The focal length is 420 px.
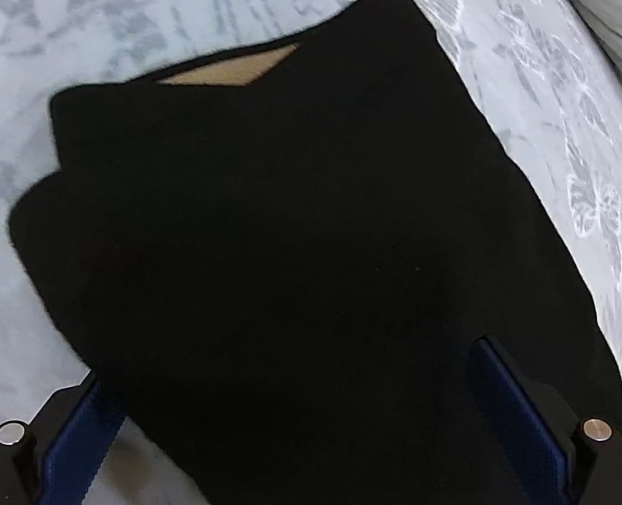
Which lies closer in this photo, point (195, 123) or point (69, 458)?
point (69, 458)

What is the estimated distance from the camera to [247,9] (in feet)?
0.518

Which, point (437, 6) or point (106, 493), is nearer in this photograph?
point (106, 493)

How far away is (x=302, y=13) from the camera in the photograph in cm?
17.4

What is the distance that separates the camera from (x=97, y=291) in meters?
0.094

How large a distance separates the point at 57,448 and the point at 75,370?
3.8 cm

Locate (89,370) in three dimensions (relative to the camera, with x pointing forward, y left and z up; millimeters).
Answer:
(102, 61, -34)

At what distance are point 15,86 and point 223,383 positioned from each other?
0.115 m

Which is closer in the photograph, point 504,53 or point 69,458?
point 69,458

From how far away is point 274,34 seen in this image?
162 mm

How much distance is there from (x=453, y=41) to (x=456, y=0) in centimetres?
6.1

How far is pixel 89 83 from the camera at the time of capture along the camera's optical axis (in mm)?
117

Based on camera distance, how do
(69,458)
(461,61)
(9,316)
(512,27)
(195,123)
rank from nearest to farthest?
(69,458) → (9,316) → (195,123) → (461,61) → (512,27)

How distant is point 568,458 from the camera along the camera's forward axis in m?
0.064

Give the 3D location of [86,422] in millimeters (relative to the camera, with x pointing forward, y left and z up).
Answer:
(83, 53, -41)

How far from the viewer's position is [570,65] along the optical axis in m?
0.402

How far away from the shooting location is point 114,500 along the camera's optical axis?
0.096 m

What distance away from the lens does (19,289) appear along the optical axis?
9.6cm

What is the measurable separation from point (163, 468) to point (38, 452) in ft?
0.167

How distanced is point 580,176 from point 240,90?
0.320m

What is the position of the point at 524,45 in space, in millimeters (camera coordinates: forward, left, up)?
(322, -201, 191)

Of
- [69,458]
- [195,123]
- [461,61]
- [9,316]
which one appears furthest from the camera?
[461,61]

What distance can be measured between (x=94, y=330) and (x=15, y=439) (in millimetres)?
37
